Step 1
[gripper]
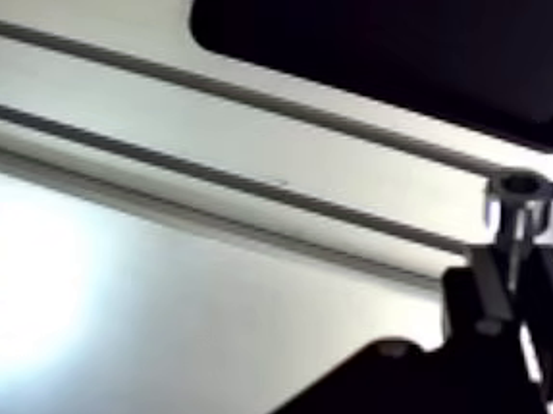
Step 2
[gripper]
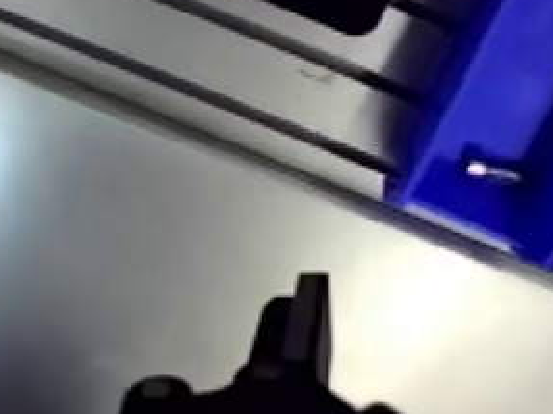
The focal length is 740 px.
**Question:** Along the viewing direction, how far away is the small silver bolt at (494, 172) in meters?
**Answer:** 0.441m

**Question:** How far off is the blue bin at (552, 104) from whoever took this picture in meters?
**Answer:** 0.420m

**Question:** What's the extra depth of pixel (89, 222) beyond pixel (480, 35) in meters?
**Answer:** 0.153m

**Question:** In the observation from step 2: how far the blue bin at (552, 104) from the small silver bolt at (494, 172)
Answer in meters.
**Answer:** 0.055m

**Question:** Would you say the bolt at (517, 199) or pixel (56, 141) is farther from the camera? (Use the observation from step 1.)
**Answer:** pixel (56, 141)

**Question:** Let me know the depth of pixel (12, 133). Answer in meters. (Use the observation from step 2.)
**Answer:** 0.479m

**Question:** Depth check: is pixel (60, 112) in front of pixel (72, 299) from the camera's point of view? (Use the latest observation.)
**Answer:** yes

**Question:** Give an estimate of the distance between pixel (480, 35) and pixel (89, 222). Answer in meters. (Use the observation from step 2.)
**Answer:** 0.292m

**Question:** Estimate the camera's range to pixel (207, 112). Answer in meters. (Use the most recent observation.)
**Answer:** 0.463m

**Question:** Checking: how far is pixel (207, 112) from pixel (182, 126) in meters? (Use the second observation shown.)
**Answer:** 0.019m

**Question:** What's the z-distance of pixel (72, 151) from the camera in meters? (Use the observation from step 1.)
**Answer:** 0.415m

